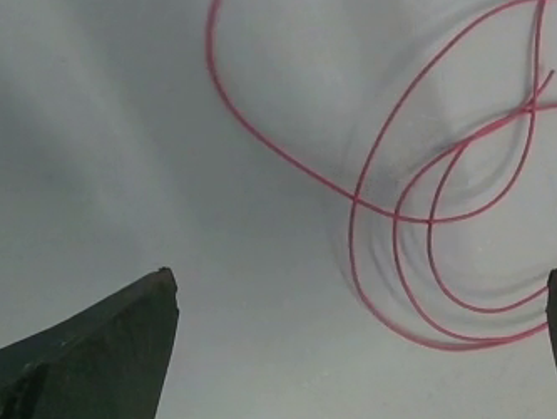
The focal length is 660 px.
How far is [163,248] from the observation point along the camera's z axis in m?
0.18

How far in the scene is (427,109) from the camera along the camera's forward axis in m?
0.18

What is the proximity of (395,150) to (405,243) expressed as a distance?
28 mm

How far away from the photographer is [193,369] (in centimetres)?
18.6

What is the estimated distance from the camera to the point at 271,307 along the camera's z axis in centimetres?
18.5

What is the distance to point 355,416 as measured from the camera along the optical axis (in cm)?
19.9

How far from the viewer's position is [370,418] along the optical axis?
200 millimetres

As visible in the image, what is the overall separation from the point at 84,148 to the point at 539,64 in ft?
0.41

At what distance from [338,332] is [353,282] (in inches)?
0.63

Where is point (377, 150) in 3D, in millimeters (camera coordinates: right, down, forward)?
(27, -16, 178)

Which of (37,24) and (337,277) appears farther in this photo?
(337,277)

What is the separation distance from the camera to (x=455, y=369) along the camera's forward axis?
0.20 metres

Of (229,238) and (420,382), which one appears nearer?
(229,238)

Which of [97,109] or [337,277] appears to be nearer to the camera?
[97,109]

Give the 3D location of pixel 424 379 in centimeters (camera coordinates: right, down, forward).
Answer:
(4.6, 5.3, 20.0)

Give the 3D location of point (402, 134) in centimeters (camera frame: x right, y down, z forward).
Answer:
(3.4, -2.1, 17.8)

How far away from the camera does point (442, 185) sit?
0.18 m

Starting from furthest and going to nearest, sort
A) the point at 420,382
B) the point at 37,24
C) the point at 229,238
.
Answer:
the point at 420,382 → the point at 229,238 → the point at 37,24

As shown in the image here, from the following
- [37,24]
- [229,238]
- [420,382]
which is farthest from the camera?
[420,382]

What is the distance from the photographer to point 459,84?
0.580 ft

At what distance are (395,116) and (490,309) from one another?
0.07 m

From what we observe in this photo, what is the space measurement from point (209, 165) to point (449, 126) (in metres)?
0.07
